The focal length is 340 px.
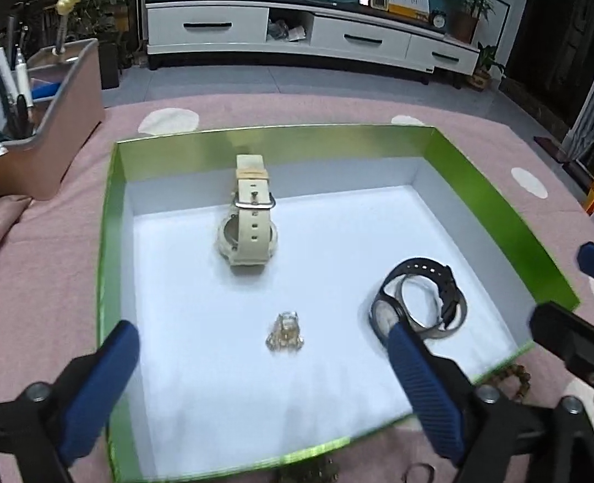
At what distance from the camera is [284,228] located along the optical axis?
26.9 centimetres

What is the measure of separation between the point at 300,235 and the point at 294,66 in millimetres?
1723

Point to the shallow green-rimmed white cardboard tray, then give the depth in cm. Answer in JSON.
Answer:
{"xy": [505, 222], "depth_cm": 23.0}

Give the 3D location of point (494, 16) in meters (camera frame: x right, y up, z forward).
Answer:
(1.564, 1.658, 1.814)

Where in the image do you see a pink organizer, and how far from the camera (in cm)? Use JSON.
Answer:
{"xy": [64, 140], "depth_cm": 25.7}

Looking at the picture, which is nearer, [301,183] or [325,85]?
[301,183]

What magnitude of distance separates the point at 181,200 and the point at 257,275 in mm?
86

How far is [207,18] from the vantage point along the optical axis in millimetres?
1325

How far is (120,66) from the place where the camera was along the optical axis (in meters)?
1.322

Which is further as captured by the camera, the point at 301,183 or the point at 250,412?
the point at 301,183

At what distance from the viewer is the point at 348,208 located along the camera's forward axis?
0.297 m

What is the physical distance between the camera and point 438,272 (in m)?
0.236

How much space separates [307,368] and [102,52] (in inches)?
62.54

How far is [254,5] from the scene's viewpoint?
4.370 feet

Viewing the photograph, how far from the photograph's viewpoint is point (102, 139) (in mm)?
316

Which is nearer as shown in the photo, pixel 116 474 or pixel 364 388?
pixel 116 474

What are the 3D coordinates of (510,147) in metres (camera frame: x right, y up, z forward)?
(0.373, 0.155, 0.483)

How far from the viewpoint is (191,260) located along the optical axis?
23.3 centimetres

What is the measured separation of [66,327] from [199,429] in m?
0.110
